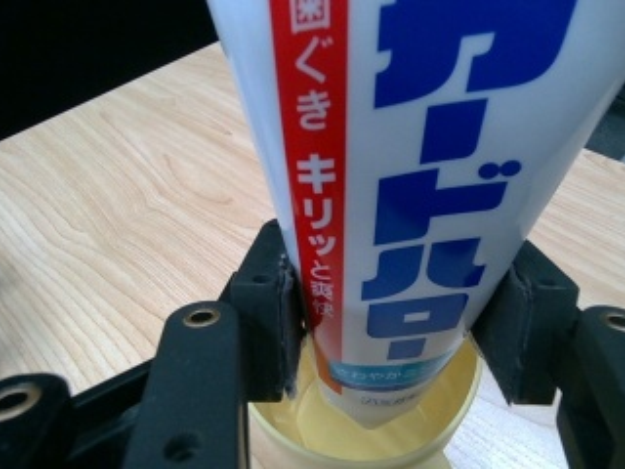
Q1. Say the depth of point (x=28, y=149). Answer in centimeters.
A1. 43.2 centimeters.

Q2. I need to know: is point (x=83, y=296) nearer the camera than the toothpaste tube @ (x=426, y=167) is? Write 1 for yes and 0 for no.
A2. 0

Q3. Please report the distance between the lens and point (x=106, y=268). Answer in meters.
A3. 0.317 meters.

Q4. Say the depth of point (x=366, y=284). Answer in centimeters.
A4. 6.6 centimeters.

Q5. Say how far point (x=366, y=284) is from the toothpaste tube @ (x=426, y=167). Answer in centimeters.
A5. 2.5 centimeters.

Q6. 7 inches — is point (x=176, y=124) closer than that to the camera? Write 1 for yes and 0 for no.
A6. 0

